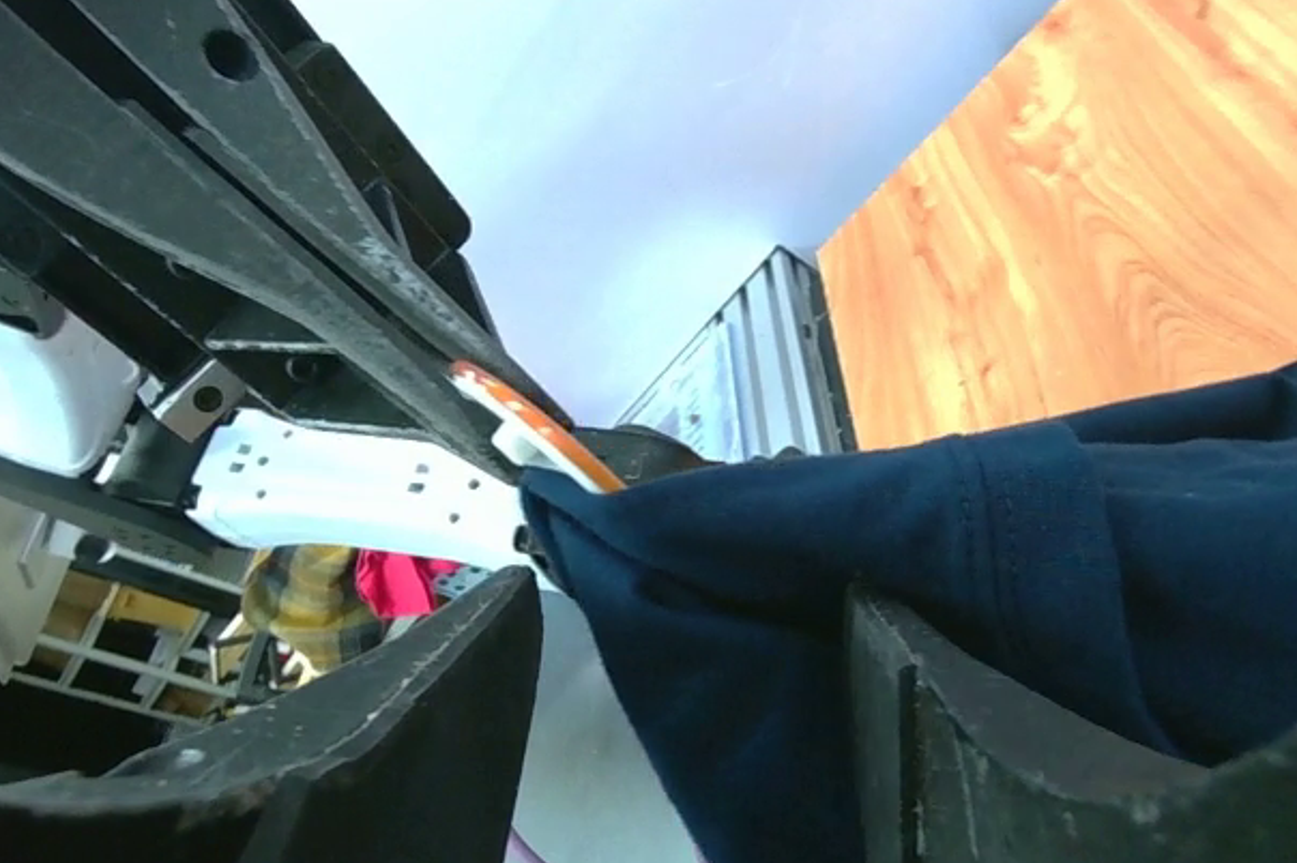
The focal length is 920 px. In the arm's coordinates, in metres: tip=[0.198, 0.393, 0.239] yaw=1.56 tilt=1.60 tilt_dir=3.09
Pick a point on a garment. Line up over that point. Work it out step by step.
Garment: at (1179, 552)
Spot straight below the gripper: (688, 589)
Offset right in the image ≈ 0.057 m
Offset up in the image ≈ -0.003 m
Image right, in the arm's axes = (cos(yaw), sin(yaw)) = (cos(1.56), sin(1.56)) = (0.011, 1.000)
Image up, in the arm's axes = (-sin(yaw), cos(yaw)) = (-1.000, 0.011)
Move = offset right × image right + offset up × image up = 0.057 × (0.011, 1.000) + (-0.003) × (-1.000, 0.011) = (0.004, 0.057) m
New position = tip + move = (0.198, 0.393) + (0.004, 0.057) = (0.202, 0.450) m
Distance to move = √(0.004² + 0.057²) = 0.057 m
Already lined up (within 0.02 m)? 0.057 ≥ 0.02, so no
